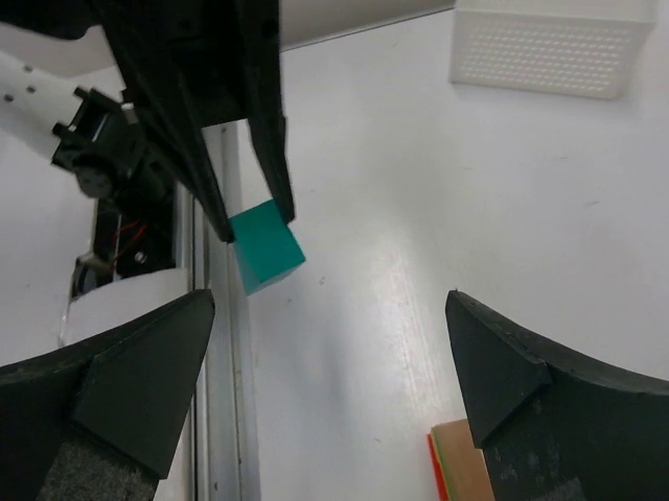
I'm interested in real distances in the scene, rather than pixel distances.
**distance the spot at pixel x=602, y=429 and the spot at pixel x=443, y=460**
Straight line: 23.9 cm.

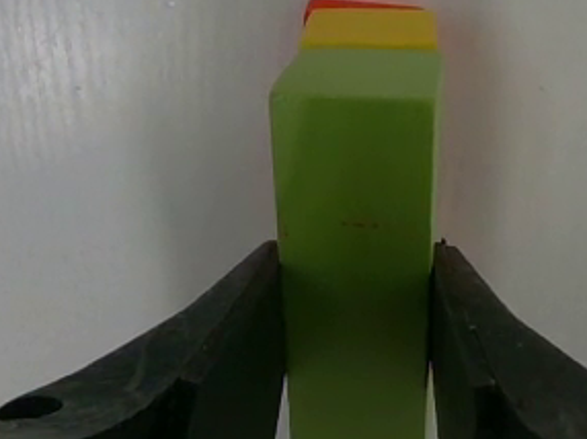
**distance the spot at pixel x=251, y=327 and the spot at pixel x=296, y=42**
Straight line: 8.0 cm.

